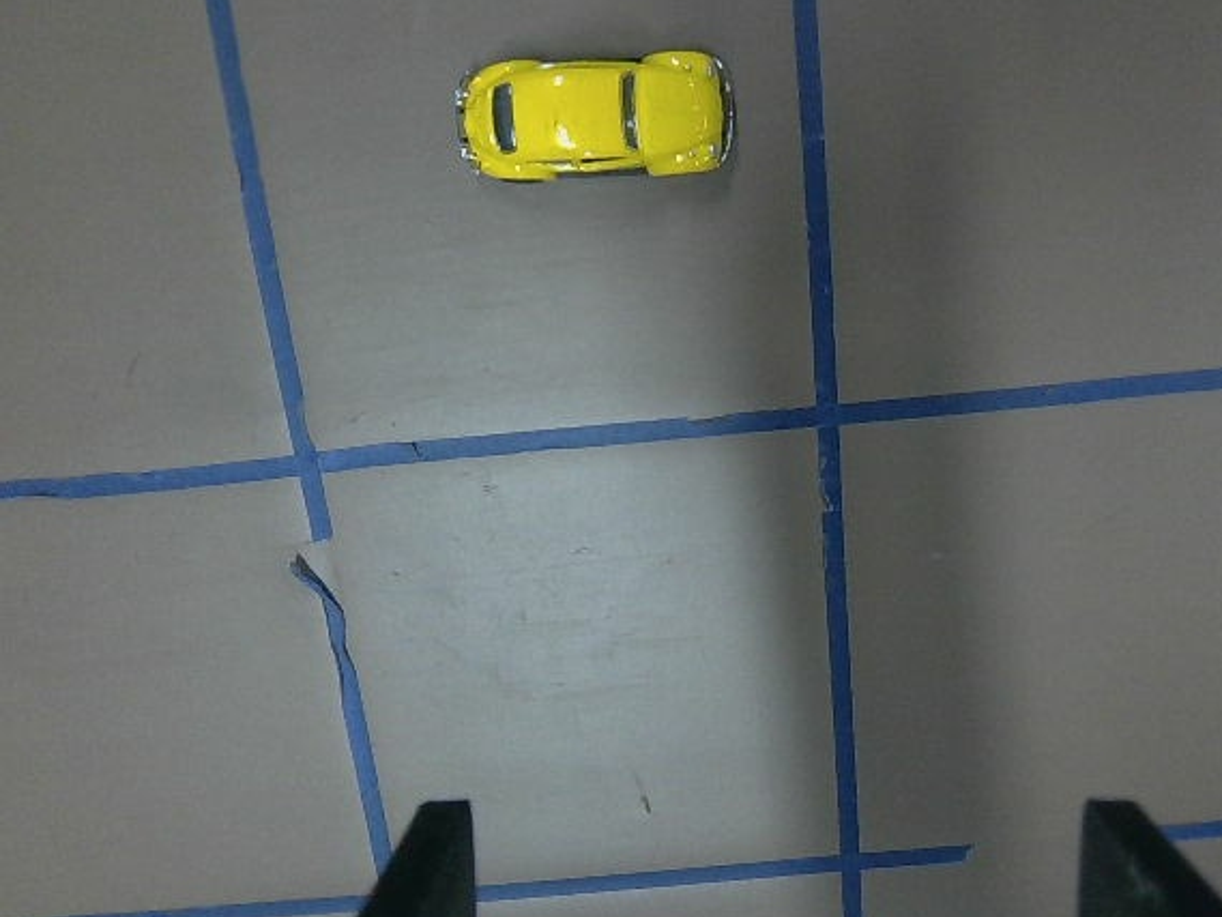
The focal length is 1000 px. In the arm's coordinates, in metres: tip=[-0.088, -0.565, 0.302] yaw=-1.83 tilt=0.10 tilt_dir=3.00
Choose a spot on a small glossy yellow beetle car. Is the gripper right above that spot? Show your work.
Small glossy yellow beetle car: pixel (537, 121)
Spot straight below the gripper: (715, 449)
Offset right in the picture ≈ -0.068 m
Offset up in the picture ≈ 0.142 m
Picture right, in the arm's axes = (cos(yaw), sin(yaw)) = (cos(-1.83), sin(-1.83)) = (-0.256, -0.967)
Picture up, in the arm's axes = (-sin(yaw), cos(yaw)) = (0.967, -0.256)
Move = offset right · picture right + offset up · picture up = -0.068 · (-0.256, -0.967) + 0.142 · (0.967, -0.256) = (0.155, 0.029) m
Goal = tip + move = (-0.088, -0.565) + (0.155, 0.029) = (0.067, -0.536) m
Distance to move = √(0.155² + 0.029²) = 0.158 m
Lined up (within 0.02 m)? 0.158 ≥ 0.02, so no
